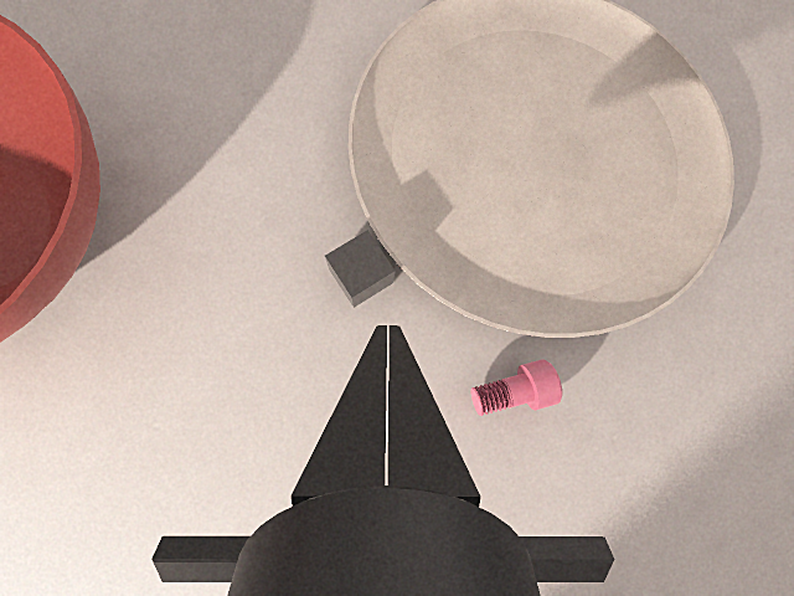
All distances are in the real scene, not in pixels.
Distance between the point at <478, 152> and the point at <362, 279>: 116 millimetres
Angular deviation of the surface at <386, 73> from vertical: 68°
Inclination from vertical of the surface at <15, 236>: 90°
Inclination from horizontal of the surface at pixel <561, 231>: 0°
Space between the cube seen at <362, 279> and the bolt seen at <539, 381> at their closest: 73 millimetres
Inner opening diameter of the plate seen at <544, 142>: 232 millimetres
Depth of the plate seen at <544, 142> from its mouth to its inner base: 13 millimetres
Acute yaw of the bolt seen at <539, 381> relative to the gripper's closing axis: 15°
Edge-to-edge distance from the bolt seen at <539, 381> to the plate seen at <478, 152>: 12 millimetres
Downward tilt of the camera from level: 77°
